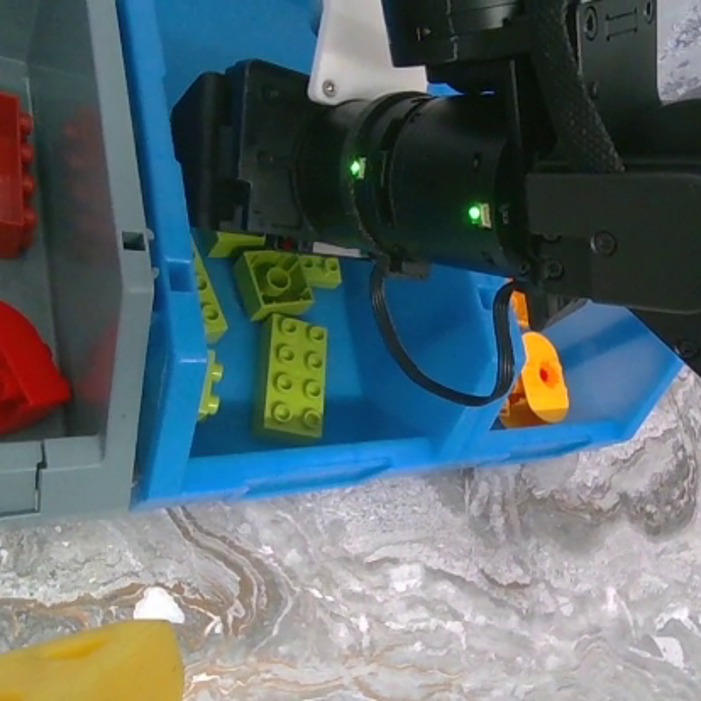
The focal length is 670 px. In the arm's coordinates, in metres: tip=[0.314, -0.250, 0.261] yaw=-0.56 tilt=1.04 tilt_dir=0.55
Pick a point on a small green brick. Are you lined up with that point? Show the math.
Small green brick: at (322, 270)
Going straight down, the gripper lands at: (100, 692)
Error right in the picture ≈ 0.069 m
Error up in the picture ≈ 0.230 m
Picture right, in the arm's axes = (cos(yaw), sin(yaw)) = (cos(-0.56), sin(-0.56)) = (0.847, -0.531)
Picture up, in the arm's axes = (-sin(yaw), cos(yaw)) = (0.531, 0.847)
Move = error right × picture right + error up × picture up = 0.069 × (0.847, -0.531) + 0.230 × (0.531, 0.847) = (0.181, 0.158) m
Goal = tip + move = (0.314, -0.250) + (0.181, 0.158) = (0.495, -0.092) m
Distance to move = √(0.181² + 0.158²) = 0.240 m
Lined up (within 0.02 m)? 0.240 ≥ 0.02, so no
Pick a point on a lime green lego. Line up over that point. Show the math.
Lime green lego: at (292, 381)
Going straight down, the gripper lands at: (100, 692)
Error right in the picture ≈ 0.055 m
Error up in the picture ≈ 0.148 m
Picture right, in the arm's axes = (cos(yaw), sin(yaw)) = (cos(-0.56), sin(-0.56)) = (0.847, -0.531)
Picture up, in the arm's axes = (-sin(yaw), cos(yaw)) = (0.531, 0.847)
Move = error right × picture right + error up × picture up = 0.055 × (0.847, -0.531) + 0.148 × (0.531, 0.847) = (0.125, 0.096) m
Goal = tip + move = (0.314, -0.250) + (0.125, 0.096) = (0.439, -0.154) m
Distance to move = √(0.125² + 0.096²) = 0.158 m
Lined up already (within 0.02 m)? 0.158 ≥ 0.02, so no
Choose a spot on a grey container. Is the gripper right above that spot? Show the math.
Grey container: at (80, 283)
Going straight down, the gripper lands at: (100, 692)
Error right in the picture ≈ -0.049 m
Error up in the picture ≈ 0.143 m
Picture right, in the arm's axes = (cos(yaw), sin(yaw)) = (cos(-0.56), sin(-0.56)) = (0.847, -0.531)
Picture up, in the arm's axes = (-sin(yaw), cos(yaw)) = (0.531, 0.847)
Move = error right × picture right + error up × picture up = -0.049 × (0.847, -0.531) + 0.143 × (0.531, 0.847) = (0.034, 0.147) m
Goal = tip + move = (0.314, -0.250) + (0.034, 0.147) = (0.348, -0.103) m
Distance to move = √(0.034² + 0.147²) = 0.151 m
Lined up (within 0.02 m)? 0.151 ≥ 0.02, so no
